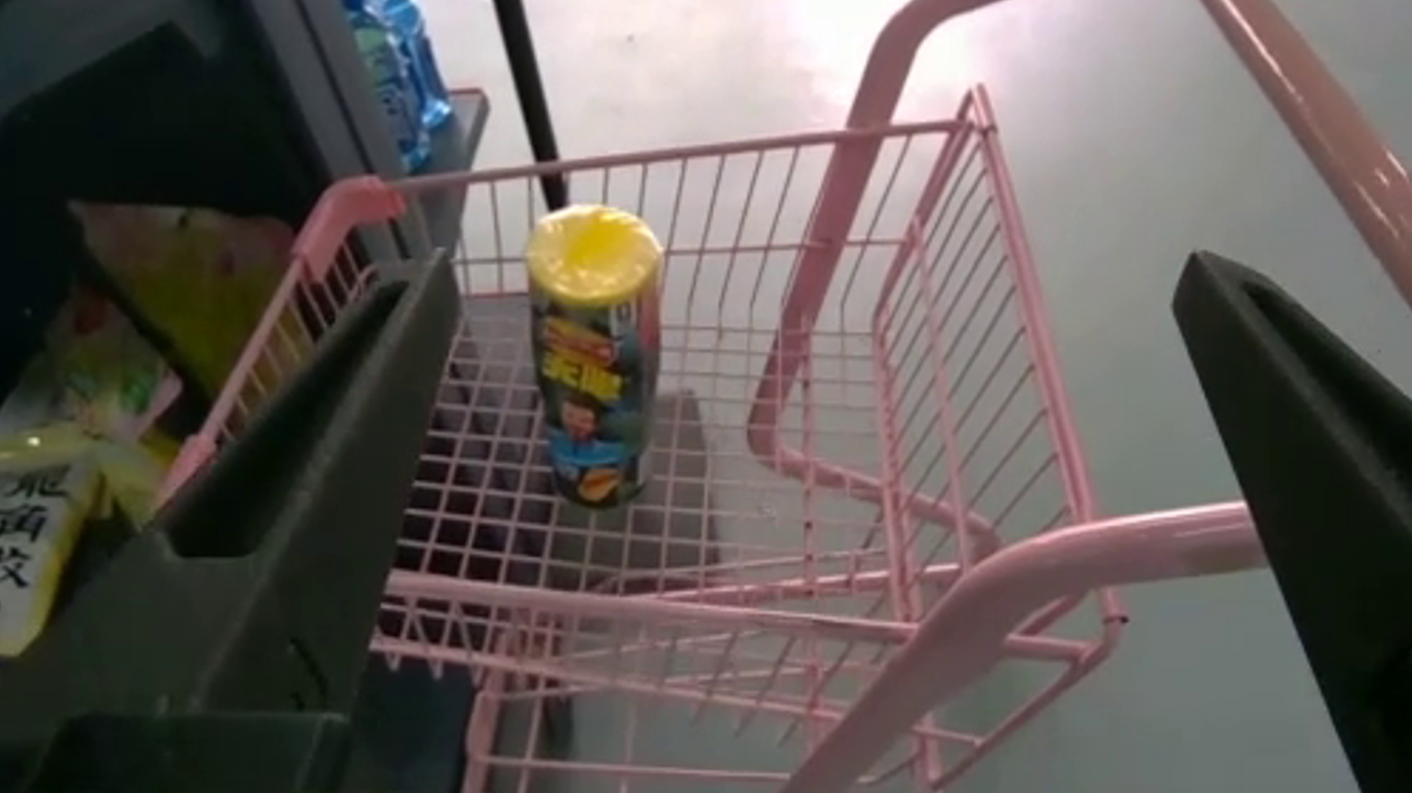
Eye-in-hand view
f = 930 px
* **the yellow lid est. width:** 6.8 cm.
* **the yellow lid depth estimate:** 47.2 cm.
